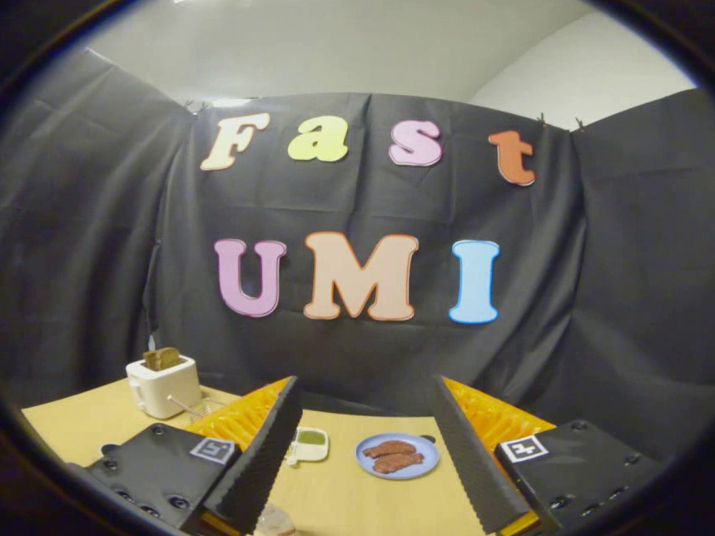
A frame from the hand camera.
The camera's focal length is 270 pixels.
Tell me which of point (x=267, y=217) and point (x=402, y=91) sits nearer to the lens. point (x=267, y=217)
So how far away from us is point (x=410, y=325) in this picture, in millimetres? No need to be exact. 800
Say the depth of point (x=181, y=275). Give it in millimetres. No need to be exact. 935
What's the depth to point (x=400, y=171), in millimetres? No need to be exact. 821
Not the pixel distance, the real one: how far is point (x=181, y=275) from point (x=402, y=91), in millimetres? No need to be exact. 1379
